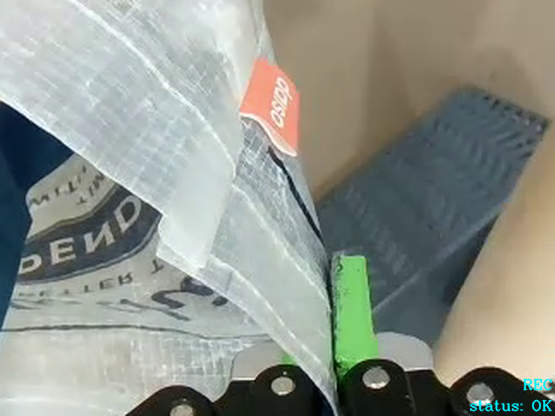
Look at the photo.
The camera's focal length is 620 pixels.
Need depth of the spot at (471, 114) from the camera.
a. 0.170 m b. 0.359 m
b
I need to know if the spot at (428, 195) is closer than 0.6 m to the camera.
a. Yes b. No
a
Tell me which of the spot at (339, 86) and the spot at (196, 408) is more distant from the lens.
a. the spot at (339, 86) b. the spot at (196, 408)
a
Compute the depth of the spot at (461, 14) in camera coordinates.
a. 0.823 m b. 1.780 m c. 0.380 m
c
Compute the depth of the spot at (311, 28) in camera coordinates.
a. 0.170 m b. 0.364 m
b
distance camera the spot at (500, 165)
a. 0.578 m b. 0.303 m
b
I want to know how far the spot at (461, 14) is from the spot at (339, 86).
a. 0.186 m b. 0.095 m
b
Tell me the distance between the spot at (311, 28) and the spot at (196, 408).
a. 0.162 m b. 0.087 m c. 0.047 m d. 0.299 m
d
